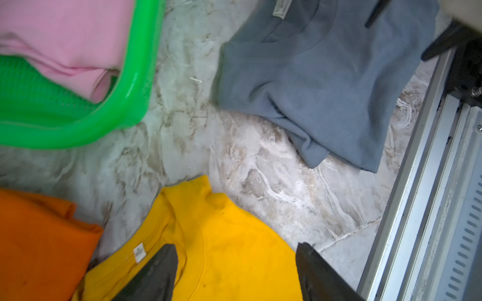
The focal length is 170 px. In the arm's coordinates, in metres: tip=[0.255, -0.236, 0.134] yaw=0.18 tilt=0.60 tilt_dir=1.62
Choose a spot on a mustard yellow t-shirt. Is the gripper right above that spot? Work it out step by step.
Mustard yellow t-shirt: pixel (236, 264)
Spot straight below the gripper: (231, 215)
Error right in the image ≈ 0.006 m
Error up in the image ≈ -0.051 m
Image right, in the arm's axes = (cos(yaw), sin(yaw)) = (cos(0.18), sin(0.18)) = (0.984, 0.179)
Image up, in the arm's axes = (-sin(yaw), cos(yaw)) = (-0.179, 0.984)
Move = error right × image right + error up × image up = 0.006 × (0.984, 0.179) + (-0.051) × (-0.179, 0.984) = (0.015, -0.049) m
Target = tip + move = (0.255, -0.236) + (0.015, -0.049) = (0.270, -0.285) m
Length of the move = √(0.015² + (-0.049)²) = 0.051 m
Lined up (within 0.02 m)? 0.051 ≥ 0.02, so no
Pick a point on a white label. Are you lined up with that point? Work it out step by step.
White label: pixel (139, 252)
Spot straight below the gripper: (231, 215)
Error right in the image ≈ -0.104 m
Error up in the image ≈ -0.041 m
Image right, in the arm's axes = (cos(yaw), sin(yaw)) = (cos(0.18), sin(0.18)) = (0.984, 0.179)
Image up, in the arm's axes = (-sin(yaw), cos(yaw)) = (-0.179, 0.984)
Move = error right × image right + error up × image up = -0.104 × (0.984, 0.179) + (-0.041) × (-0.179, 0.984) = (-0.095, -0.059) m
Target = tip + move = (0.255, -0.236) + (-0.095, -0.059) = (0.160, -0.295) m
Length of the move = √((-0.095)² + (-0.059)²) = 0.112 m
Lined up (within 0.02 m)? 0.112 ≥ 0.02, so no
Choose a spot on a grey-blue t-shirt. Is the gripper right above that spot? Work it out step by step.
Grey-blue t-shirt: pixel (313, 72)
Spot straight below the gripper: (231, 215)
Error right in the image ≈ 0.110 m
Error up in the image ≈ 0.166 m
Image right, in the arm's axes = (cos(yaw), sin(yaw)) = (cos(0.18), sin(0.18)) = (0.984, 0.179)
Image up, in the arm's axes = (-sin(yaw), cos(yaw)) = (-0.179, 0.984)
Move = error right × image right + error up × image up = 0.110 × (0.984, 0.179) + 0.166 × (-0.179, 0.984) = (0.079, 0.183) m
Target = tip + move = (0.255, -0.236) + (0.079, 0.183) = (0.334, -0.053) m
Length of the move = √(0.079² + 0.183²) = 0.199 m
Lined up (within 0.02 m)? 0.199 ≥ 0.02, so no
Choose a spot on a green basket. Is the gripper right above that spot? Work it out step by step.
Green basket: pixel (47, 118)
Spot straight below the gripper: (231, 215)
Error right in the image ≈ -0.214 m
Error up in the image ≈ 0.104 m
Image right, in the arm's axes = (cos(yaw), sin(yaw)) = (cos(0.18), sin(0.18)) = (0.984, 0.179)
Image up, in the arm's axes = (-sin(yaw), cos(yaw)) = (-0.179, 0.984)
Move = error right × image right + error up × image up = -0.214 × (0.984, 0.179) + 0.104 × (-0.179, 0.984) = (-0.229, 0.064) m
Target = tip + move = (0.255, -0.236) + (-0.229, 0.064) = (0.026, -0.172) m
Length of the move = √((-0.229)² + 0.064²) = 0.238 m
Lined up (within 0.02 m)? 0.238 ≥ 0.02, so no
